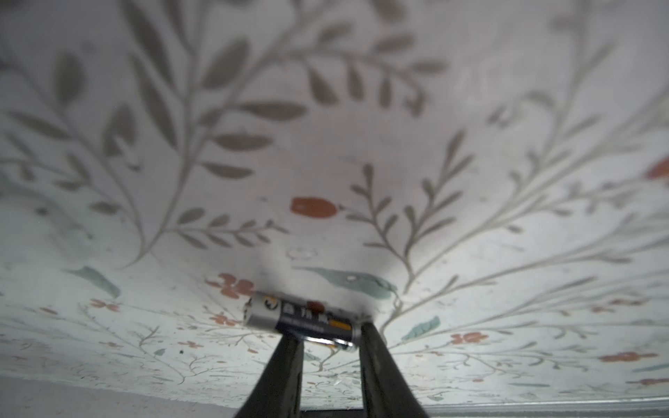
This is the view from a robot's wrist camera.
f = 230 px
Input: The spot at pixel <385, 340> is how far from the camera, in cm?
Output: 10.7 cm
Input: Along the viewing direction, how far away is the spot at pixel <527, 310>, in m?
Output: 0.076 m
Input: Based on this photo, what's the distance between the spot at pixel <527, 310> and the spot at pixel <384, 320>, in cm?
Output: 4.6 cm
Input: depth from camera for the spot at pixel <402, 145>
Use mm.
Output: 37 mm
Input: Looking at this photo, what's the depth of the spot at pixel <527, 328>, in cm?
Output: 8.7 cm
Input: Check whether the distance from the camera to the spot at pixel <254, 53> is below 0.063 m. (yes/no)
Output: yes
